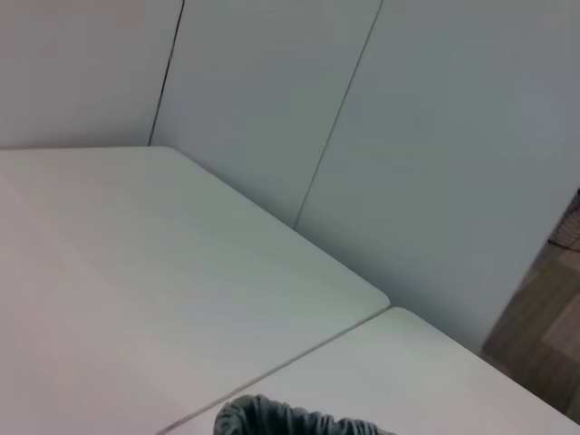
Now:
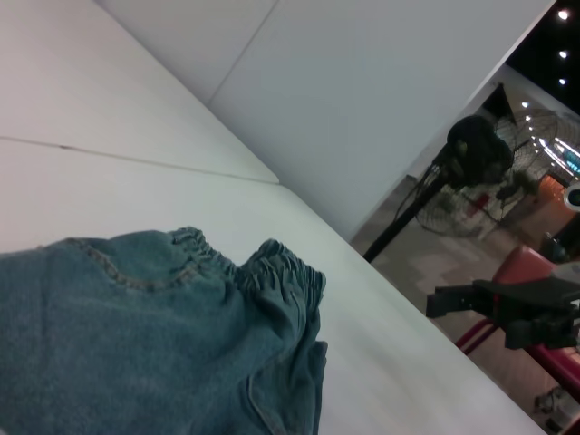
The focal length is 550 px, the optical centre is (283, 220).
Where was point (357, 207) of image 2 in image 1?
[485, 311]
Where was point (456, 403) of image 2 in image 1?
out of view
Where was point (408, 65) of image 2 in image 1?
[504, 153]
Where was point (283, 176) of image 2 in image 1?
[393, 287]
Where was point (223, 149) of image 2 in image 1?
[325, 292]
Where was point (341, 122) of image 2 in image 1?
[442, 224]
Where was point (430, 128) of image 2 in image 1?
[549, 216]
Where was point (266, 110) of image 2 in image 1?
[358, 222]
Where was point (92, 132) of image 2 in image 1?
[196, 378]
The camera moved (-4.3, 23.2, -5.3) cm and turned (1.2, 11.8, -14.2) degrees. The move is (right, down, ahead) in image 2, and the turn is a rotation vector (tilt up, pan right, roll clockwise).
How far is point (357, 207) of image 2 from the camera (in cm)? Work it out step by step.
In image 1: (485, 311)
Lens distortion: small
Corrected for the turn = (485, 311) rotated by (-1.2, -11.8, 14.2) degrees = (337, 349)
Disparity in y = 349 - 207 = 142 px
Pixels from centre = 349 - 220 = 129 px
Depth = (focal length * move down - pixels from centre * move ahead) / disparity = (550 * 23.2 - 129 * (-5.3)) / 142 = (12760 - (-683.7)) / 142 = 13443.7 / 142 = 94.7 cm
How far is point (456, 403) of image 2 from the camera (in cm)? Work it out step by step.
In image 1: out of view, so can't triangulate
Depth by eye ≈ 63.1 cm
